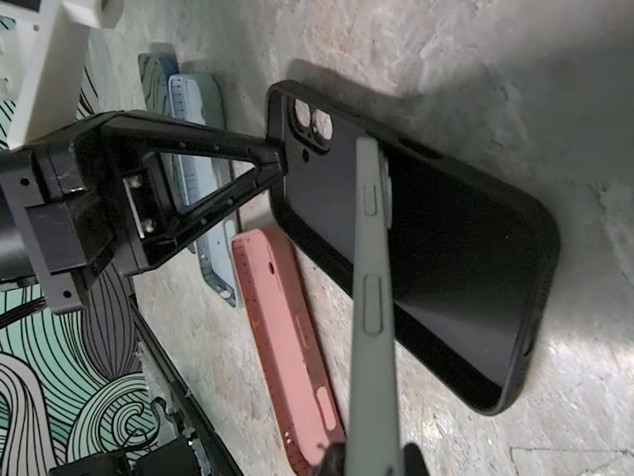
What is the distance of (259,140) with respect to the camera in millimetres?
235

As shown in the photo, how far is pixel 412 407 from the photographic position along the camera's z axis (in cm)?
21.0

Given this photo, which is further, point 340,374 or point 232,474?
point 232,474

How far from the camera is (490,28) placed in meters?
0.128

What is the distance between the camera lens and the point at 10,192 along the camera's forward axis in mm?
196

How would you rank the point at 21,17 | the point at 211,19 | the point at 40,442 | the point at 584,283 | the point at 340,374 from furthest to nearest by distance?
the point at 40,442 > the point at 211,19 > the point at 340,374 > the point at 21,17 > the point at 584,283

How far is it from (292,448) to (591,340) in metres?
0.246

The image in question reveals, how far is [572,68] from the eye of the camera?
0.364 ft

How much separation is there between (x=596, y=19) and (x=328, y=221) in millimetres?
137

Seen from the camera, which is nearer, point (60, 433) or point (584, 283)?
point (584, 283)

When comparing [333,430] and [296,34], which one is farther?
[333,430]

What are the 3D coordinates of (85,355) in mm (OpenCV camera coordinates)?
(-339, 160, 791)

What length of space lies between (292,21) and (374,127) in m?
0.071

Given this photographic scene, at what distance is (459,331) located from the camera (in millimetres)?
163

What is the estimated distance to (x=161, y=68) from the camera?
1.167 ft

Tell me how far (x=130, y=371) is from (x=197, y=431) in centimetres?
33.2

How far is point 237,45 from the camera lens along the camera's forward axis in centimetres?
26.6

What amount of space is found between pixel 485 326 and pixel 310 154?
0.108 meters

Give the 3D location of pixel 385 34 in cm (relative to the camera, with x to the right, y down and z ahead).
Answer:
(2.5, -6.7, 16.4)

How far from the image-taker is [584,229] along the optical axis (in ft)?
0.394

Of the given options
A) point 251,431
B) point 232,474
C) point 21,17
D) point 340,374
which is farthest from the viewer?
point 232,474

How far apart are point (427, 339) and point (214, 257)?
0.242m

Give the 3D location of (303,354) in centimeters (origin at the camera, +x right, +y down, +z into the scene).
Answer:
(-0.5, 5.7, 26.6)
